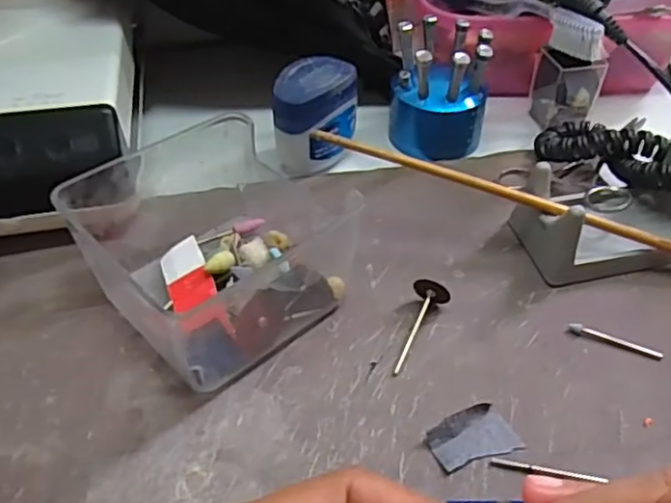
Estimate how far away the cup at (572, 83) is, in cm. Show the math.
Edges: (560, 53), (542, 129)
Actual size ≈ 5.1 cm
Size in the image = √((560 − 542)² + (129 − 53)²) = 78 px
Focal length ≈ 640 px
Distance from the camera = focal length × actual size ÷ size in the image = 640 × 5.1 ÷ 78 = 41.8 cm
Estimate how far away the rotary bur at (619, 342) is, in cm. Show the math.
Edges: (567, 326), (663, 358)
Actual size ≈ 4.6 cm
Size in the image = √((663 − 567)² + (358 − 326)²) = 101 px
Distance from the camera = focal length × actual size ÷ size in the image = 640 × 4.6 ÷ 101 = 29.1 cm
